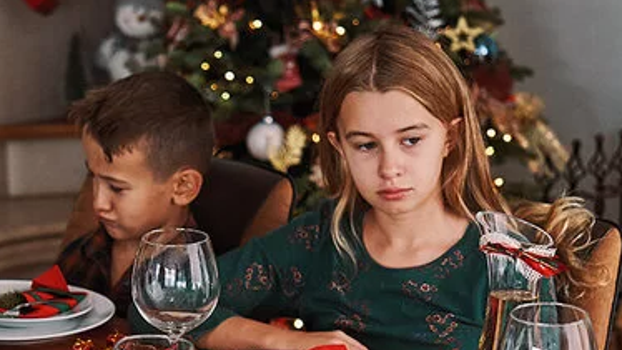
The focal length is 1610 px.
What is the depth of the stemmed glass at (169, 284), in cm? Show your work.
Edges: (176, 227), (176, 341)
Physical span: about 13.7 cm
Span in the image = 341 - 227 = 114 px
Depth = focal length * physical span / span in the image = 1610 * 13.7 / 114 = 193.5 cm
